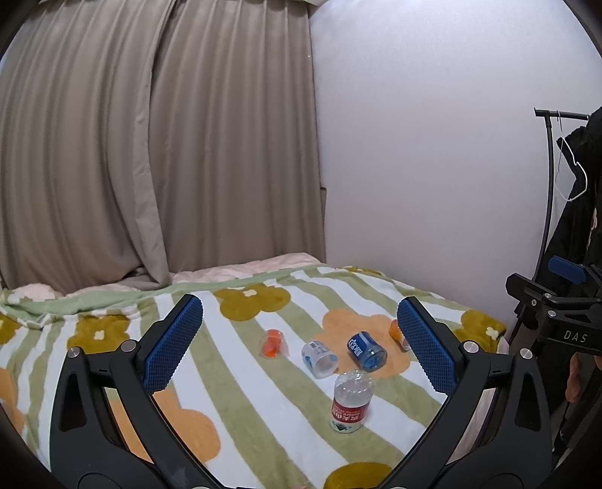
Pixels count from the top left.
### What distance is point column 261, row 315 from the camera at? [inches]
28.1 inches

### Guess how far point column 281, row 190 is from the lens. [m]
1.154 meters

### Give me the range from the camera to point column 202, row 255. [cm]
107.4 centimeters

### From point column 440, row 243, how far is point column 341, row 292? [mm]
412 millimeters

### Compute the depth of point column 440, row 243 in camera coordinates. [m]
0.735 meters

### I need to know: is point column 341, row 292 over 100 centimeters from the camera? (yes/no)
No

